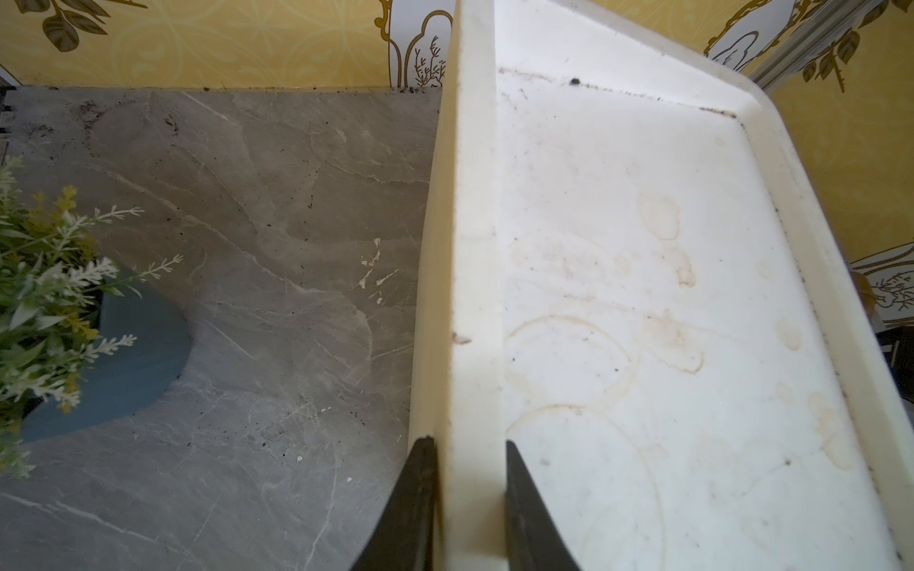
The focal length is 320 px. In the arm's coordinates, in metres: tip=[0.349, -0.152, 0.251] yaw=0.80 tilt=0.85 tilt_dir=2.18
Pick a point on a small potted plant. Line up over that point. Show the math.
Small potted plant: at (77, 377)
Where the gripper would land: (457, 458)
Offset right in the picture ≈ -0.191 m
Offset up in the picture ≈ 0.030 m
Picture right, in the arm's axes = (cos(yaw), sin(yaw)) = (cos(0.80), sin(0.80)) = (0.697, 0.717)
Picture up, in the arm's axes = (-sin(yaw), cos(yaw)) = (-0.717, 0.697)
Move = offset right × picture right + offset up × picture up = -0.191 × (0.697, 0.717) + 0.030 × (-0.717, 0.697) = (-0.155, -0.116) m
Target = tip + move = (0.349, -0.152) + (-0.155, -0.116) = (0.194, -0.268) m
Length of the move = √((-0.155)² + (-0.116)²) = 0.194 m
Lined up before the move (within 0.02 m)? 0.194 ≥ 0.02, so no
